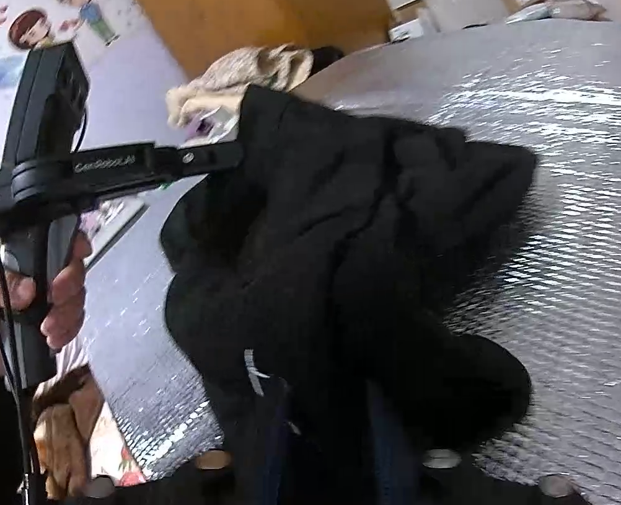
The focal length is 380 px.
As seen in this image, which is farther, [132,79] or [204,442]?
[132,79]

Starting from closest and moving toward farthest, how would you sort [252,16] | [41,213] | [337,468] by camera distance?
[337,468] → [41,213] → [252,16]

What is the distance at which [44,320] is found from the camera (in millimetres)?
199

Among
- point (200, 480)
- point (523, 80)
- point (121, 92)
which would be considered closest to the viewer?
point (200, 480)

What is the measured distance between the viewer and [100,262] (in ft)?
1.875

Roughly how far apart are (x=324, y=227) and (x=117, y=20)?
188.4 centimetres

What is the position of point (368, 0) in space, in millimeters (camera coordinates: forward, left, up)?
(1289, -214, 1023)

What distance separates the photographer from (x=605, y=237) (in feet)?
0.529

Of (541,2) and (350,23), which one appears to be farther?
(350,23)

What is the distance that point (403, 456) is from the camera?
0.076 metres

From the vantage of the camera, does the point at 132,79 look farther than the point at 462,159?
Yes

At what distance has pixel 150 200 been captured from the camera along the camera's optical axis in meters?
1.216

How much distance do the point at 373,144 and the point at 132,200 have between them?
50.42 inches

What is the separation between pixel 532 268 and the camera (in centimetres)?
17.5

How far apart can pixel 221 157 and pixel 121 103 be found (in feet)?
5.408

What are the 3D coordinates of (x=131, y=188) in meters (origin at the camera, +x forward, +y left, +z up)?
(0.198, 0.101, 0.038)

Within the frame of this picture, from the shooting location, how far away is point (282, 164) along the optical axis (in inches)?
9.22

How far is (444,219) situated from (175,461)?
0.673 ft

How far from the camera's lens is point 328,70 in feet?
2.339

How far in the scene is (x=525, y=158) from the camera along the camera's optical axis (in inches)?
7.26

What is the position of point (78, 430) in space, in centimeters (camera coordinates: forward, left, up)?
(74.3, 58.2, -41.8)

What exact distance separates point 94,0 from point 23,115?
70.39 inches
